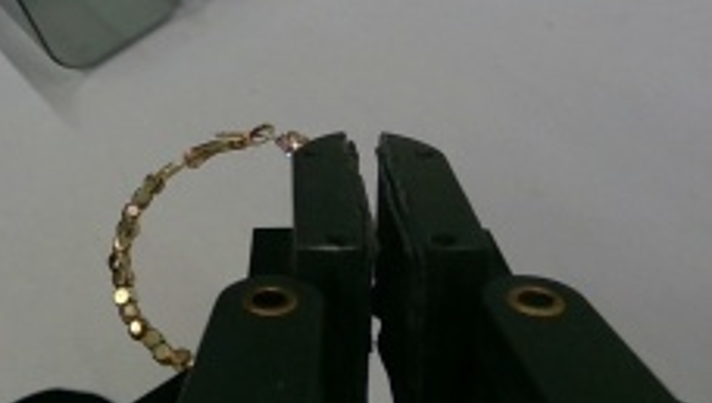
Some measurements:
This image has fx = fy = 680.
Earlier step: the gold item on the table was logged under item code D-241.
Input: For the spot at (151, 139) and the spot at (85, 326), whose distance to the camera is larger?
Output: The spot at (151, 139)
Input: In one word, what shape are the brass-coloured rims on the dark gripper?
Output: Round
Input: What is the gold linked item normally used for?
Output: Wearing as jewellery
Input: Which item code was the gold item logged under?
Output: D-241
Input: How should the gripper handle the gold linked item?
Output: Grip gently, don't yank it
